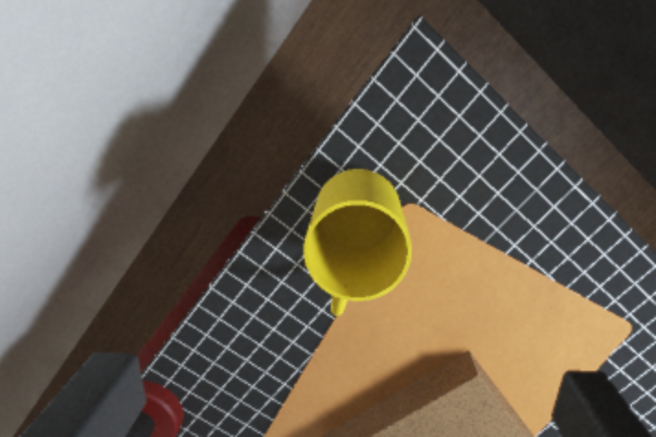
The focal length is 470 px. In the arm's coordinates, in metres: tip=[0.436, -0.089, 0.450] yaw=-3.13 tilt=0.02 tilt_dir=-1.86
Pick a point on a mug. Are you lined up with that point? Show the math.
Mug: pixel (357, 239)
Where the gripper would land: (357, 140)
Gap right in the picture ≈ 0.004 m
Gap up in the picture ≈ -0.094 m
Picture right, in the arm's axes = (cos(yaw), sin(yaw)) = (cos(-3.13), sin(-3.13)) = (-1.000, -0.012)
Picture up, in the arm's axes = (-sin(yaw), cos(yaw)) = (0.012, -1.000)
Move = gap right × picture right + gap up × picture up = 0.004 × (-1.000, -0.012) + (-0.094) × (0.012, -1.000) = (-0.005, 0.094) m
New position = tip + move = (0.436, -0.089) + (-0.005, 0.094) = (0.431, 0.005) m
Length of the move = √((-0.005)² + 0.094²) = 0.094 m
Lined up (within 0.02 m)? 0.094 ≥ 0.02, so no
